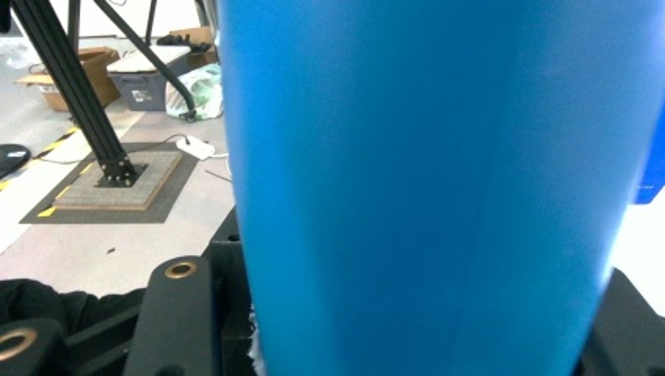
farther from camera: pixel (83, 101) than pixel (173, 55)?
Answer:
No.
How long would a straight line from pixel (83, 101) to pixel (173, 55) be? Round it.
Answer:
~0.9 m.
Depth of pixel (98, 292) from the viewer? Round it.
Answer:
~1.1 m.
